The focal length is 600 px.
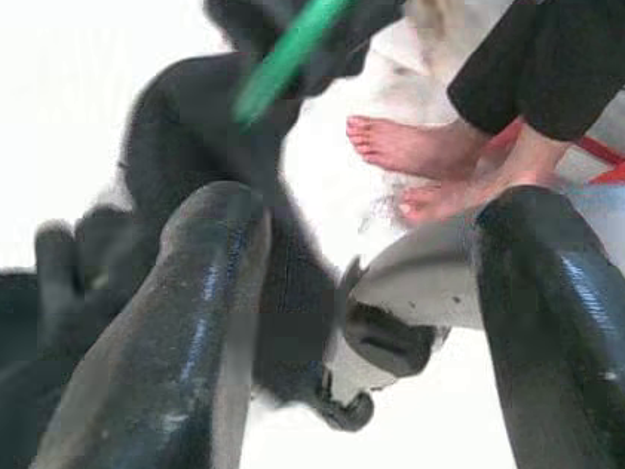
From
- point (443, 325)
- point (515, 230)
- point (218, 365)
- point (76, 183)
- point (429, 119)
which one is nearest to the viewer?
point (218, 365)

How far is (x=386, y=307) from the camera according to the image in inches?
17.34

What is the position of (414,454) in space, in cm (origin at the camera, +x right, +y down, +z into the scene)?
(14.1, 30.3, 82.7)

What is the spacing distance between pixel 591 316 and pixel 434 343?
15.81 inches

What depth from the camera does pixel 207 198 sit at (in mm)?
92

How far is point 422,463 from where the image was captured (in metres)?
0.827

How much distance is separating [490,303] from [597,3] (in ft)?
2.451

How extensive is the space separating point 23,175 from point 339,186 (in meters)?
0.458

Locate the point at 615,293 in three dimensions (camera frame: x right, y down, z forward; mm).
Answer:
(35, 7, 69)

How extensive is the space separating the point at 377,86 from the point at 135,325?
1040 millimetres

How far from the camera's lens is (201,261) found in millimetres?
72

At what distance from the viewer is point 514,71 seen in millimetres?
834

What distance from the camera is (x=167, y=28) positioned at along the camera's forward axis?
37.30 inches

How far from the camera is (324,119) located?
38.88 inches

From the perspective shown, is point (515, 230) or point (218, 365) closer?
point (218, 365)

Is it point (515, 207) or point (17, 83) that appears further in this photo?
point (17, 83)

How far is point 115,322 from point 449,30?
4.034ft

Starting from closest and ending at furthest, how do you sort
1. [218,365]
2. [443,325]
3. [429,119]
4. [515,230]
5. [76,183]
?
[218,365]
[515,230]
[443,325]
[76,183]
[429,119]

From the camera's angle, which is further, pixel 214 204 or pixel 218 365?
pixel 214 204

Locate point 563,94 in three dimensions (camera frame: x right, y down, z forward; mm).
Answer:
(338, -188, 778)

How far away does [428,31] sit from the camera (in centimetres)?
115.6

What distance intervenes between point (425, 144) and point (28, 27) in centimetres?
63.6

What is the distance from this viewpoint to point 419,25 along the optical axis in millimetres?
1153
